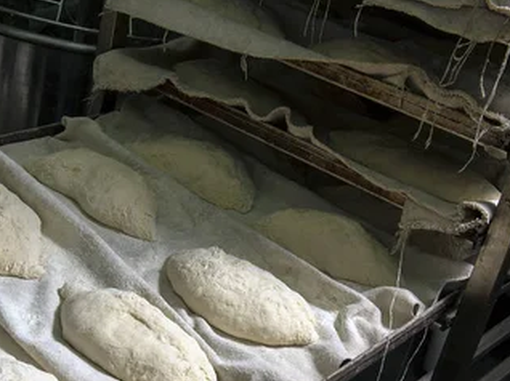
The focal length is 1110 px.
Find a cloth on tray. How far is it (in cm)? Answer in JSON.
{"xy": [275, 112], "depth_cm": 123.7}
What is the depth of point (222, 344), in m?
1.088
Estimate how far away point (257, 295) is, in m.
1.110
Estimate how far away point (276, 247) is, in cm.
121.5
